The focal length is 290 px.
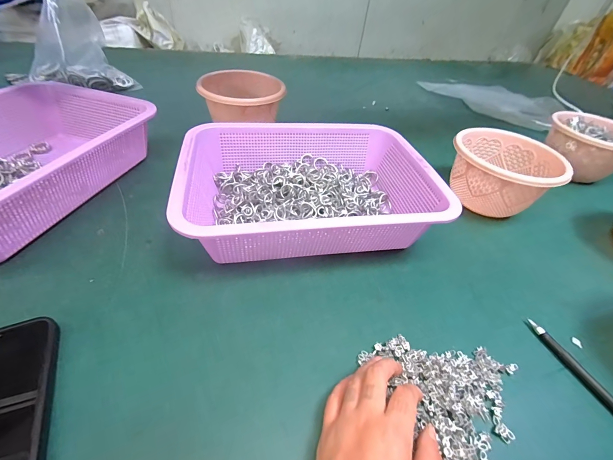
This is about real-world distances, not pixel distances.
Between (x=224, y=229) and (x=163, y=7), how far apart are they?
1.696 metres

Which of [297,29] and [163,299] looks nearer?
[163,299]

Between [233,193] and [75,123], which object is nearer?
[233,193]

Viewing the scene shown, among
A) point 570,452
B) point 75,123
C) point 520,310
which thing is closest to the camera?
point 570,452

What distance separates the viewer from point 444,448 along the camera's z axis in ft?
0.691

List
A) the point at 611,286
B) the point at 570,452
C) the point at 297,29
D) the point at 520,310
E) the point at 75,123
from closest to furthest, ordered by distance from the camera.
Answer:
the point at 570,452
the point at 520,310
the point at 611,286
the point at 75,123
the point at 297,29

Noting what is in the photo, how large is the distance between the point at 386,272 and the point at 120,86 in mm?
666

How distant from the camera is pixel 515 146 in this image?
1.474ft

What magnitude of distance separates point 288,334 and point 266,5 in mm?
1859

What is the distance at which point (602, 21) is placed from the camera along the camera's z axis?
155.0 centimetres

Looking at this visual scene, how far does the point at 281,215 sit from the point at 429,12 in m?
1.906

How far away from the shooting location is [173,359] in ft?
0.808

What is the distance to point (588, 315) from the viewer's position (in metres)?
0.318

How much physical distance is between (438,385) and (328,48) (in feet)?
6.202

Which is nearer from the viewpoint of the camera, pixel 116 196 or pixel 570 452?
pixel 570 452

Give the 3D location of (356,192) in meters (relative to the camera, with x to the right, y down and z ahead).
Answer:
(0.071, -0.054, 0.409)

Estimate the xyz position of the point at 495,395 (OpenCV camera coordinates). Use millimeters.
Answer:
(160, 140, 243)

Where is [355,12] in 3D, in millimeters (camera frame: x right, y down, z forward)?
(263, -1176, 1551)

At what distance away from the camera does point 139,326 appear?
0.870 feet

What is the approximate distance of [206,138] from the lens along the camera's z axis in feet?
1.260

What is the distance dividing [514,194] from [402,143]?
0.159 m

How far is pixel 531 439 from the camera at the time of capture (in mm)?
227

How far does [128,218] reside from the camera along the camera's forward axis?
362 mm
